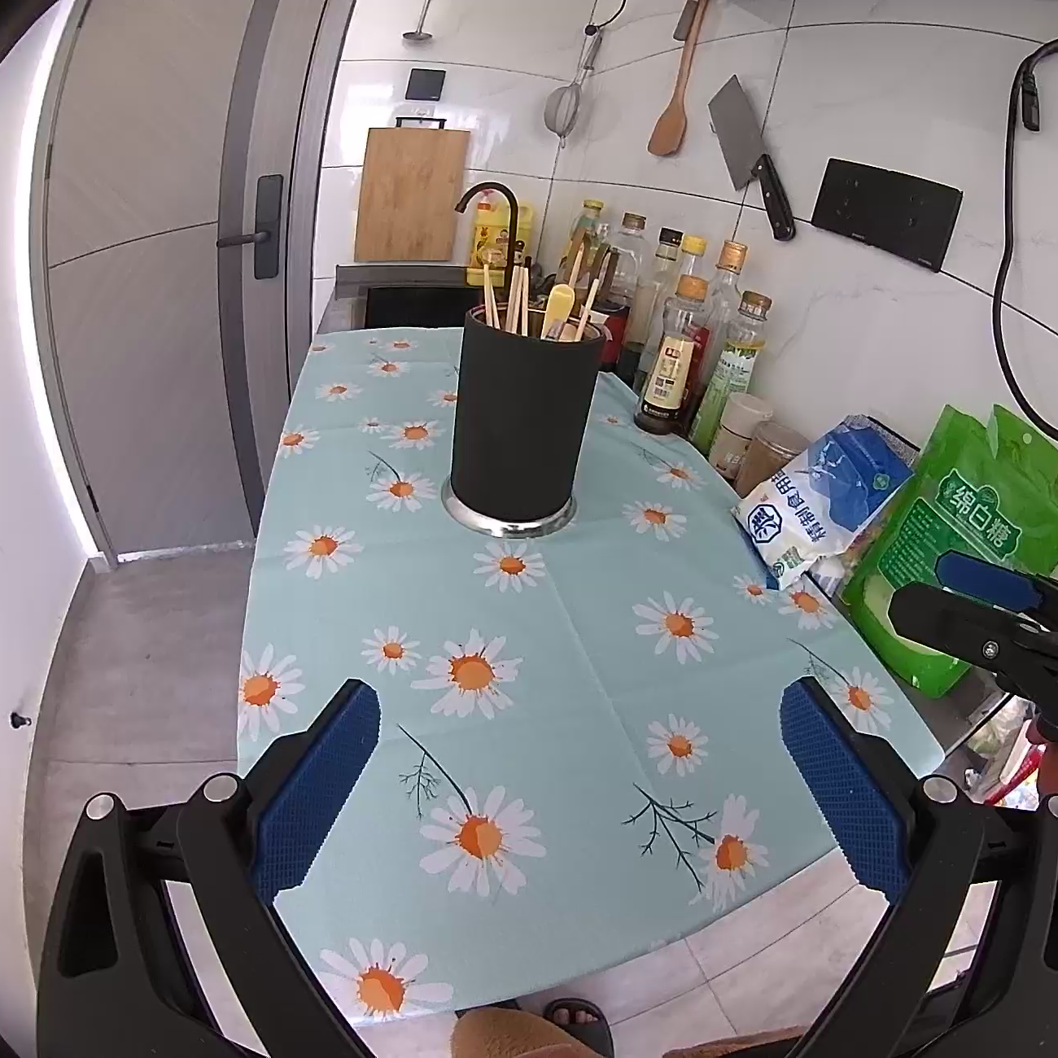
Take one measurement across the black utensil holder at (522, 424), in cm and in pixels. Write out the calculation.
True size ≈ 10.0 cm
Opposite edges: (455, 417), (583, 435)
Apparent size = √((583 − 455)² + (435 − 417)²) = 129 px
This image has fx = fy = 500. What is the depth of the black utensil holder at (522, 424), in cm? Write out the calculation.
Distance from the camera = focal length × true size / apparent size = 500 × 10.0 / 129 = 38.8 cm
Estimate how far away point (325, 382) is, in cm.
57.4
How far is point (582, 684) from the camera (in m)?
0.31
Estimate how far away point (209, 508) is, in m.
1.31
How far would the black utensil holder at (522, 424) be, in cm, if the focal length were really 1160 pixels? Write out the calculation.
Distance from the camera = focal length × true size / apparent size = 1160 × 10.0 / 129 = 89.9 cm
